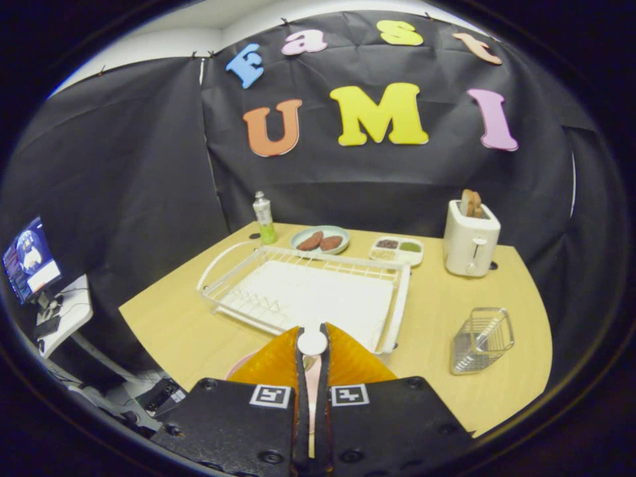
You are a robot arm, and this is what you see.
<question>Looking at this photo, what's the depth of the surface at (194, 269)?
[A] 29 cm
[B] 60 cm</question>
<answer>B</answer>
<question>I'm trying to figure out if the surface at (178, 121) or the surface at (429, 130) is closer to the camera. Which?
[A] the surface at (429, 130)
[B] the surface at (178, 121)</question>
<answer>A</answer>
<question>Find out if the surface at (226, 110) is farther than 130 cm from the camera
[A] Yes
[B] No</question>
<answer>B</answer>
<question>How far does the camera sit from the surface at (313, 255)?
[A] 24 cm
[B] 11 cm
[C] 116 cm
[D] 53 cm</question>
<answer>D</answer>
